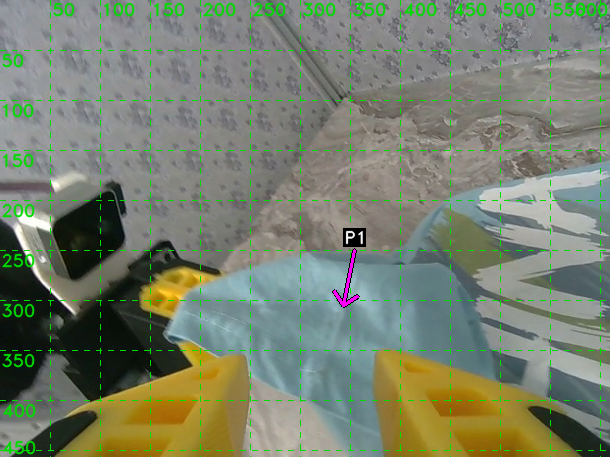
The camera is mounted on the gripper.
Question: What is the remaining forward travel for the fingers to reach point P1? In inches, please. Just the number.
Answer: 3.5

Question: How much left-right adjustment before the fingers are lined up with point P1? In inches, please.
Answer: right 0.7

